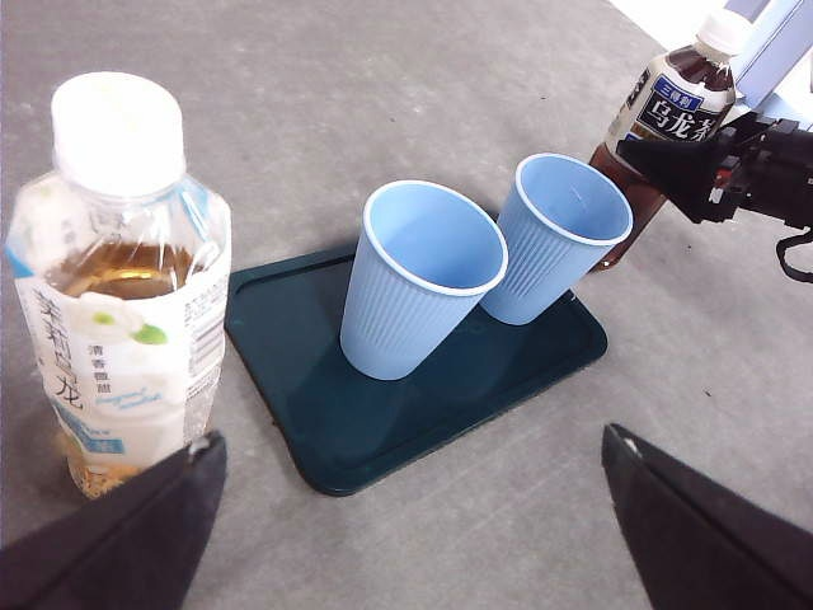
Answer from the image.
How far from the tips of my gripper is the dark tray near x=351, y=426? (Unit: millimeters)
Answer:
The fingertips are 231 millimeters from the dark tray near x=351, y=426.
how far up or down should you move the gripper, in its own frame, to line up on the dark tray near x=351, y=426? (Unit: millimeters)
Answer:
The gripper's vertical error to the dark tray near x=351, y=426, expressed in its own frame, is 118 millimeters down.
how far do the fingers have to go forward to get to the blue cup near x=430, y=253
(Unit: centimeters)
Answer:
The blue cup near x=430, y=253 is 24.7 centimeters ahead.
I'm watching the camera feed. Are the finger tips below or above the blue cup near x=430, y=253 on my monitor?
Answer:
In the frame, the finger tips are below the blue cup near x=430, y=253.
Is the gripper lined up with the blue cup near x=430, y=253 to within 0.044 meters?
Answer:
yep
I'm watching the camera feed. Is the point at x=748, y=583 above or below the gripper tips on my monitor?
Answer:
In the image, the point at x=748, y=583 is below the gripper tips.
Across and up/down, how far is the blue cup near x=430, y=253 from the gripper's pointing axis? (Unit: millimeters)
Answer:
In the gripper frame, pointing the fingers straight at the blue cup near x=430, y=253 calls for a shift of 8 millimeters right and 25 millimeters down.
